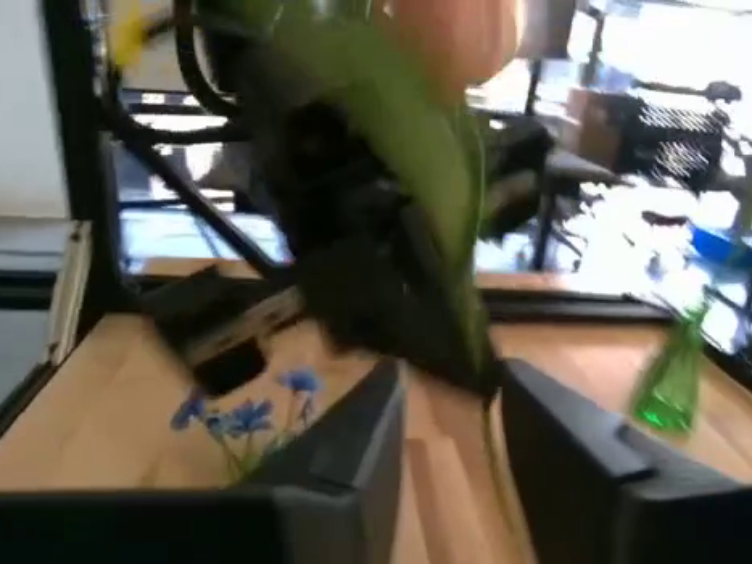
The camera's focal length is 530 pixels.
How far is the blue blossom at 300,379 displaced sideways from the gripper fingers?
123mm left, roughly.
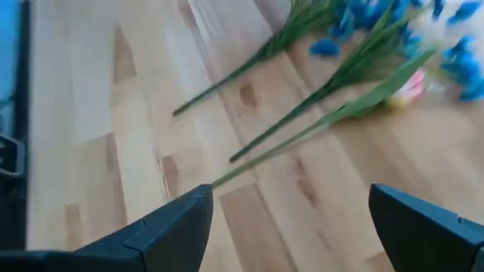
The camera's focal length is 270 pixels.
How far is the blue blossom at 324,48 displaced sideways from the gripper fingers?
52mm right, roughly.
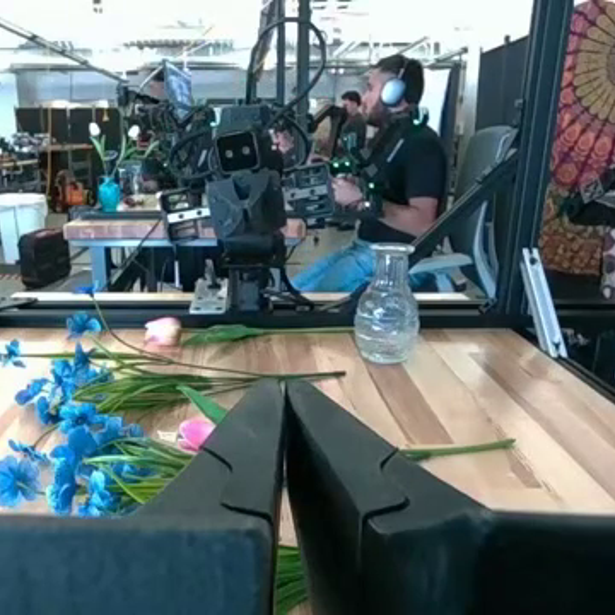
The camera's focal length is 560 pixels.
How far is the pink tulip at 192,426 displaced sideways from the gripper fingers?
47mm left, roughly.
